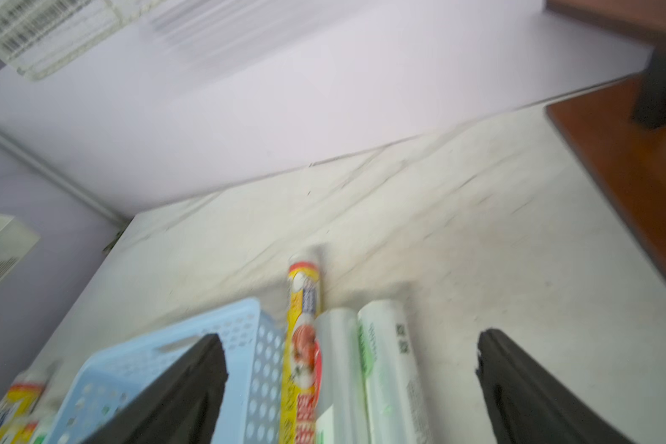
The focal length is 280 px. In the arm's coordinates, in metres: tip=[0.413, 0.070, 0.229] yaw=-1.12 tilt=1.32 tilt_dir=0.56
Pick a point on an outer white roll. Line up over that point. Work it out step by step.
Outer white roll: at (395, 400)
Going straight down, the gripper lands: below the image
Gap right in the image ≈ -0.040 m
Gap up in the image ≈ 0.029 m
Image right, in the arm's axes = (cos(yaw), sin(yaw)) = (cos(-1.12), sin(-1.12)) = (0.436, -0.900)
Image up, in the arm's axes = (-sin(yaw), cos(yaw)) = (0.900, 0.436)
Move = gap right * image right + gap up * image up = -0.040 * (0.436, -0.900) + 0.029 * (0.900, 0.436) = (0.009, 0.049) m
Goal = tip + move = (0.413, 0.070) + (0.009, 0.049) = (0.422, 0.119) m
Length of the move = sqrt(0.009^2 + 0.049^2) = 0.050 m
Lined up already (within 0.02 m)? 0.050 >= 0.02, so no
